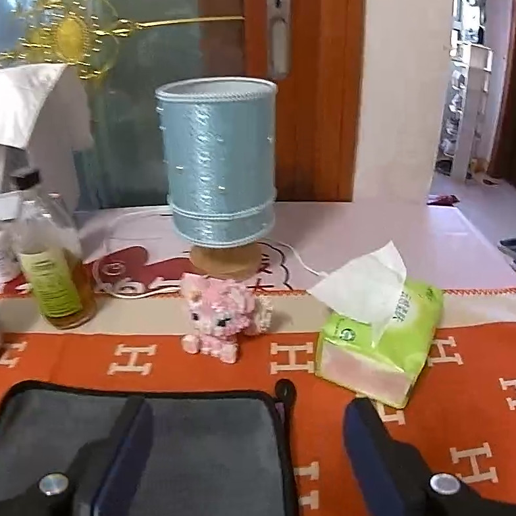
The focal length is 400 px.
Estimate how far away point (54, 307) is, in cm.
43.8
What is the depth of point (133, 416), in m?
0.109
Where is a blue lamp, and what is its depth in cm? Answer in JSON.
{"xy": [218, 124], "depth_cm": 39.1}
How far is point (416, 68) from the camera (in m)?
0.555
